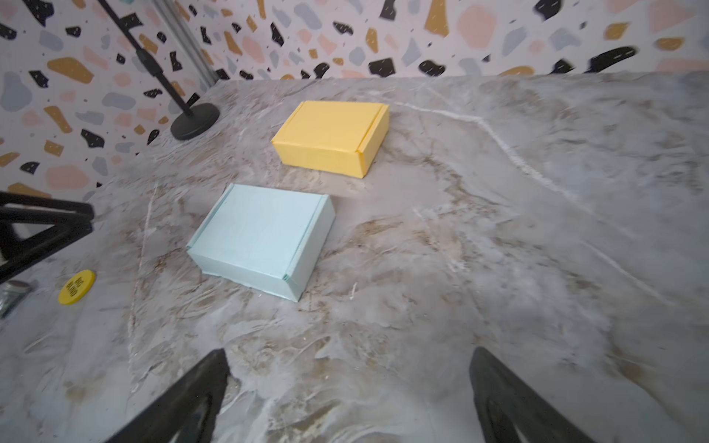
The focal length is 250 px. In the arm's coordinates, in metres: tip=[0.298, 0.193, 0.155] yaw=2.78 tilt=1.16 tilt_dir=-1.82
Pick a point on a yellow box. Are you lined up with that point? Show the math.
Yellow box: at (328, 137)
Spot straight below the gripper: (391, 398)
Error right in the image ≈ -0.049 m
Error up in the image ≈ 0.284 m
Image right, in the arm's axes = (cos(yaw), sin(yaw)) = (cos(2.78), sin(2.78)) = (-0.935, 0.354)
Image up, in the arm's axes = (-sin(yaw), cos(yaw)) = (-0.354, -0.935)
Move = error right × image right + error up × image up = -0.049 × (-0.935, 0.354) + 0.284 × (-0.354, -0.935) = (-0.055, -0.283) m
Target = tip + move = (0.298, 0.193) + (-0.055, -0.283) = (0.243, -0.090) m
Distance to move = √((-0.055)² + (-0.283)²) = 0.288 m
Lined up (within 0.02 m)? 0.288 ≥ 0.02, so no
